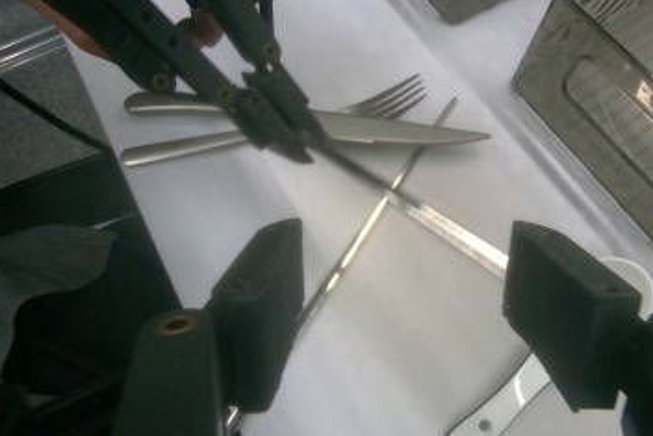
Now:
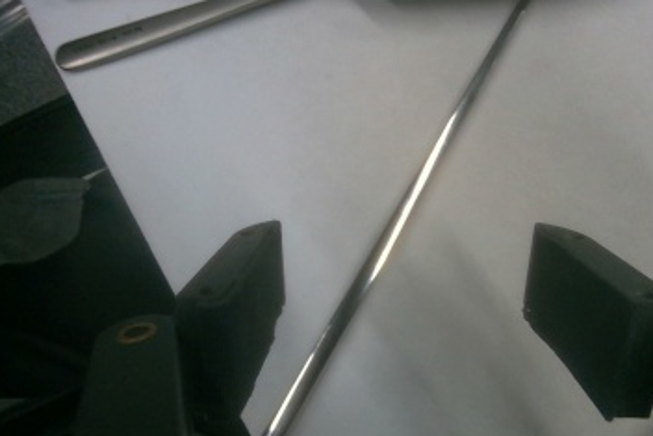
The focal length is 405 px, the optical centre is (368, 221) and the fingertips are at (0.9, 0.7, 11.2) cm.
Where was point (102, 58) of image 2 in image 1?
[153, 161]
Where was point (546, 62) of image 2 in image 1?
[429, 187]
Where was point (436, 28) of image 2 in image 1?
[366, 163]
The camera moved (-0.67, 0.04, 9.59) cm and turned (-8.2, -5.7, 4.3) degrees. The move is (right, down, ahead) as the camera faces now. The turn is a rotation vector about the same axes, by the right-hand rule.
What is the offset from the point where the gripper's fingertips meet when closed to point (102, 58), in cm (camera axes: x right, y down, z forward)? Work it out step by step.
In image 1: (153, 161)
Lens distortion: small
Without the rotation = (153, 161) rotated by (8.2, 5.7, -4.3) degrees = (191, 119)
Shift in x = 191 - 102 = 89 px
Pixels from centre = 191 - 368 = -177 px
Depth = (focal length * move right - pixels from centre * move ahead) / shift = (405 * (-0.67) - (-177) * 9.59) / 89 = (-271.35 - (-1697.43)) / 89 = 1426.08 / 89 = 16.0 cm
Right of the camera ≈ -10.6 cm
Down from the camera ≈ -6.6 cm
Offset = (right, down, depth) - fingertips = (-10.6, -6.6, 16.0) - (0.9, 0.7, 11.2) = (-11.5, -7.3, 4.8) cm
Is that point where the fingertips would close? no
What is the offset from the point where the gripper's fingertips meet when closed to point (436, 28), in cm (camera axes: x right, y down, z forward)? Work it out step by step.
In image 1: (366, 163)
Lens distortion: small
Without the rotation = (366, 163) rotated by (8.2, 5.7, -4.3) degrees = (400, 101)
Shift in y = 101 - 28 = 73 px
Pixels from centre = 101 - 221 = -120 px
Depth = (focal length * move down - pixels from centre * move ahead) / shift = (405 * 0.04 - (-120) * 9.59) / 73 = (16.2 - (-1150.8)) / 73 = 1167 / 73 = 16.0 cm
Right of the camera = (x - centre x) * depth / focal length = (436 - 368) * 16.0 / 405 = 2.7 cm
Down from the camera = (y - centre y) * depth / focal length = (28 - 221) * 16.0 / 405 = -7.6 cm
Offset = (right, down, depth) - fingertips = (2.7, -7.6, 16.0) - (0.9, 0.7, 11.2) = (1.8, -8.3, 4.8) cm
Is that point where the fingertips would close? no
